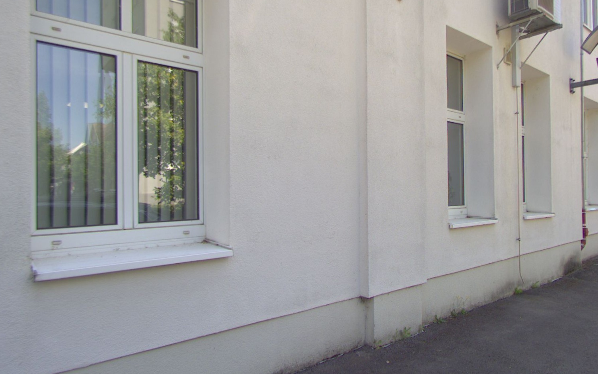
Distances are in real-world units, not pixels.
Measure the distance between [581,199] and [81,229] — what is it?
9900mm

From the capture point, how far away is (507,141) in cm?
546

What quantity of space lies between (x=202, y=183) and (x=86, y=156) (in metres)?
0.81

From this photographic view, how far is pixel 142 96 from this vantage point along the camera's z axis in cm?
334

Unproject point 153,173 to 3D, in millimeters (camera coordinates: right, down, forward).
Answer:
(-1219, -110, 3363)

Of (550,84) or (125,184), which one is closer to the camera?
(125,184)

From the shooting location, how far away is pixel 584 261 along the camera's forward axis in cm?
733

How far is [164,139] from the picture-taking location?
344 centimetres

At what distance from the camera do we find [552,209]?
6.52 meters

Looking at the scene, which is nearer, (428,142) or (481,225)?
(428,142)

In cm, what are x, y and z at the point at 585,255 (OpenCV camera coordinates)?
(582, 133, 786)

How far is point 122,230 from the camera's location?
2755 millimetres

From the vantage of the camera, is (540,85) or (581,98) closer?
(540,85)

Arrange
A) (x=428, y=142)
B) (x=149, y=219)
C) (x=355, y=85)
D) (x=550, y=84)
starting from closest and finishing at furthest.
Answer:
(x=149, y=219)
(x=355, y=85)
(x=428, y=142)
(x=550, y=84)

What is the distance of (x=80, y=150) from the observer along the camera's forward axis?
302 cm

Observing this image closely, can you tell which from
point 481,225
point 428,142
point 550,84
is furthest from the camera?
point 550,84

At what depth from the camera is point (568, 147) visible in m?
6.97

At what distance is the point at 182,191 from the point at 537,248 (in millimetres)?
5451

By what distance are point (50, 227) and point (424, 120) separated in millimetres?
3558

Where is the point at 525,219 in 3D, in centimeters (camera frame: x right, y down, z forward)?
(337, 46, 577)

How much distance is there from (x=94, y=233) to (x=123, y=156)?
525mm

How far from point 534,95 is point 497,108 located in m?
2.06

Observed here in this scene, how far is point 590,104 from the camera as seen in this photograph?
913 cm
